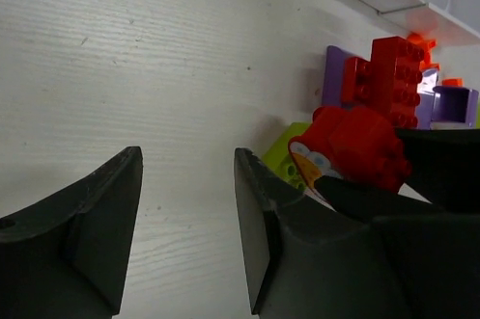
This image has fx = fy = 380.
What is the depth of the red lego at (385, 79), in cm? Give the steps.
Actual span ~ 5.1 cm
Endpoints: (344, 76), (418, 83)
Span in pixels = sqrt((418 - 344)**2 + (83 - 76)**2) = 74 px
Depth = focal length * actual span / span in pixels = 380 * 5.1 / 74 = 26.2 cm
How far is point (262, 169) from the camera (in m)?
0.118
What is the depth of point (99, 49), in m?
0.197
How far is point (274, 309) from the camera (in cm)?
7.7
